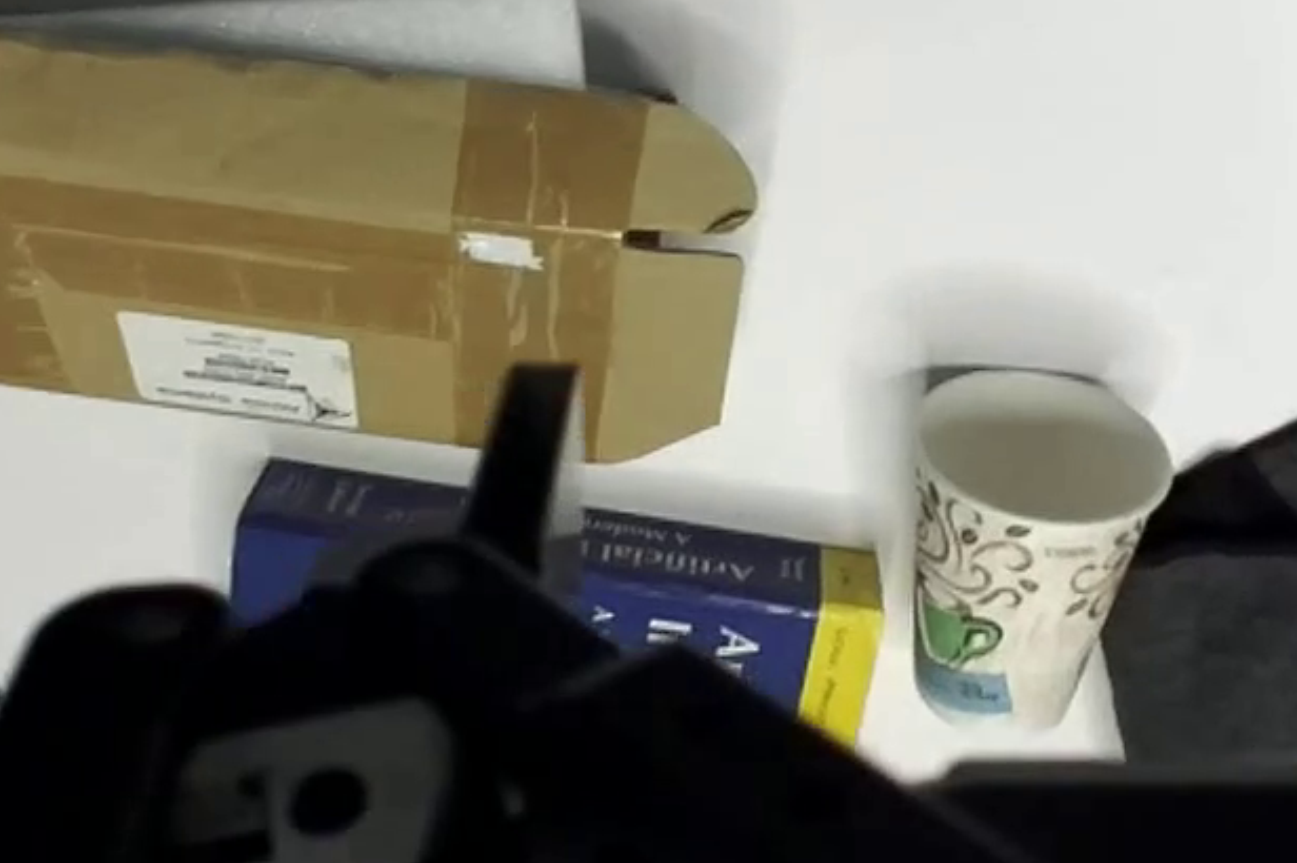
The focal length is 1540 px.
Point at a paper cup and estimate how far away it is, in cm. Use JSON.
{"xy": [1022, 577], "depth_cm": 51.8}
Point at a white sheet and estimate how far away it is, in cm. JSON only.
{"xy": [390, 34], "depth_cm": 46.0}
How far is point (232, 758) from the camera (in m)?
0.11
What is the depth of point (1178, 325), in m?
0.57
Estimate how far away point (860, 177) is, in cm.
55.3
